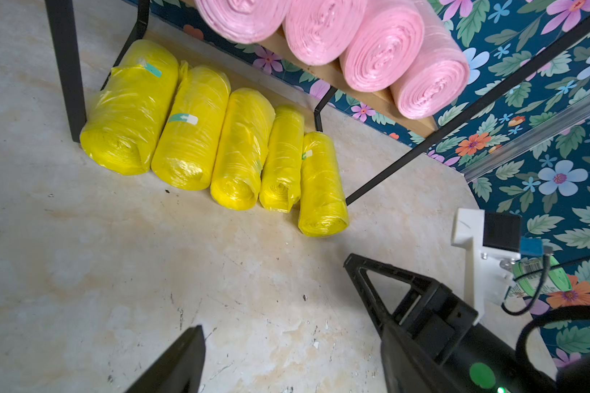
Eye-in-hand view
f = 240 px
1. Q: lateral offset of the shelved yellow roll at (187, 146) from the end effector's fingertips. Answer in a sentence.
It comes to 10.2 cm to the left.
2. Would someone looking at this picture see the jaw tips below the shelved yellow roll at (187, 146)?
Yes.
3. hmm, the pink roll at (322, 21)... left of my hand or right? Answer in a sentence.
That's right.
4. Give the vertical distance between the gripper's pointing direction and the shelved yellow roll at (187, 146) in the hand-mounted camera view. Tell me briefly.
Approximately 2.9 cm up.
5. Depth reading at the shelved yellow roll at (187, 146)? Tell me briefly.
Roughly 22.4 cm from the viewpoint.
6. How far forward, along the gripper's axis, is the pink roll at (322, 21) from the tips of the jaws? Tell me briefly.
Something like 8.9 cm.
